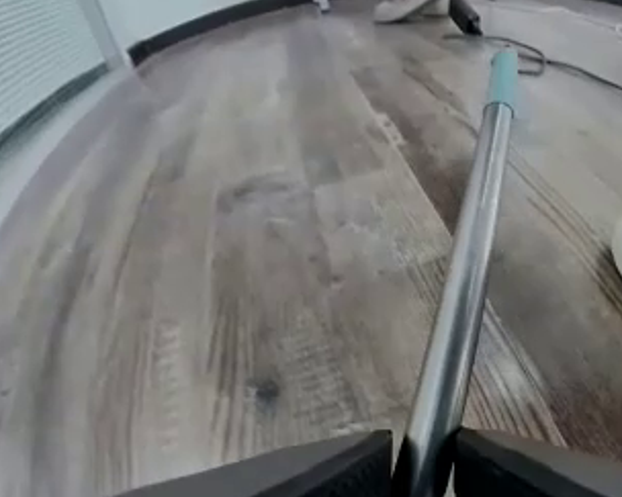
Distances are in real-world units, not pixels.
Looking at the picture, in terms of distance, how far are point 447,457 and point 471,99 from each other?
0.45 meters

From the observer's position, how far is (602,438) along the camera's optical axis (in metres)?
0.10

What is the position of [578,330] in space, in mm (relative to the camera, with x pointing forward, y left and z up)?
(145, -170, -52)

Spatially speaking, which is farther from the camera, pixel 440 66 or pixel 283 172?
pixel 440 66

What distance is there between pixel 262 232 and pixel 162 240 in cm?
12.0

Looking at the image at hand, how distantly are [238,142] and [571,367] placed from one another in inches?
17.83

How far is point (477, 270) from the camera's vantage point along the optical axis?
105 millimetres

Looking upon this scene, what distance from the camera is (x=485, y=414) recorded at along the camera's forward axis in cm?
13.8

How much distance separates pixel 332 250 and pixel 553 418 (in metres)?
0.20

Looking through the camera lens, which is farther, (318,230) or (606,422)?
(318,230)

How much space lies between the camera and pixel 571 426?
112 mm

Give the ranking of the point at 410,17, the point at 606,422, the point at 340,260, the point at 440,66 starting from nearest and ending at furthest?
the point at 606,422 < the point at 340,260 < the point at 440,66 < the point at 410,17

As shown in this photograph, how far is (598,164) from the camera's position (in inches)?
9.25

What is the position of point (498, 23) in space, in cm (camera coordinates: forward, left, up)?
(69.3, -48.2, 68.8)

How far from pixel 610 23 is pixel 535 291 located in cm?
146.1

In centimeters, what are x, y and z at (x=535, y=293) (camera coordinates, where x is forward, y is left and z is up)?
(17.3, -15.2, -3.0)

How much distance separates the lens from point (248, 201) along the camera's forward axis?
0.33m

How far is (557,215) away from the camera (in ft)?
0.69

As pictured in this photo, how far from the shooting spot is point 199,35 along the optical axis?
1497mm

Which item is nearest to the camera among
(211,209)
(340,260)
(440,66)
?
(340,260)

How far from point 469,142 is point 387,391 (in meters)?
0.28

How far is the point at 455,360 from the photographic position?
0.10m

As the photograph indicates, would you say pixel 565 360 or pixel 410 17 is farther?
pixel 410 17
